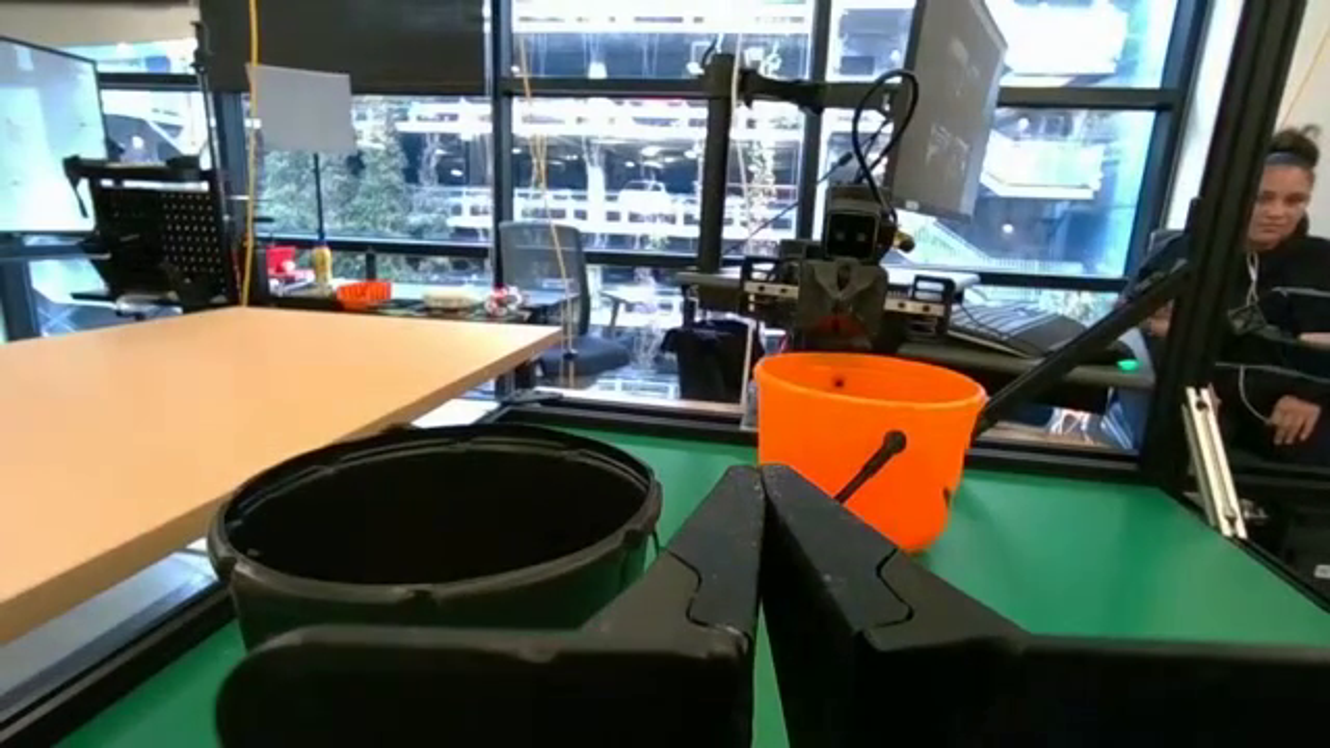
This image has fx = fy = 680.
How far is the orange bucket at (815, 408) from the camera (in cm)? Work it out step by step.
True size: about 15.2 cm
Opposite edges: (759, 407), (960, 469)
Size in pixels = sqrt((960 - 759)^2 + (469 - 407)^2) = 210 px
Depth = focal length * true size / size in pixels = 680 * 15.2 / 210 = 49.2 cm
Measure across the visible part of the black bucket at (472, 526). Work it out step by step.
True size: about 15.8 cm
Opposite edges: (208, 544), (656, 519)
Size in pixels = sqrt((656 - 208)^2 + (544 - 519)^2) = 449 px
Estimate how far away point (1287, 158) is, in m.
1.752
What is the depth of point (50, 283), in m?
3.416
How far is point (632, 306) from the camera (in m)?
3.551
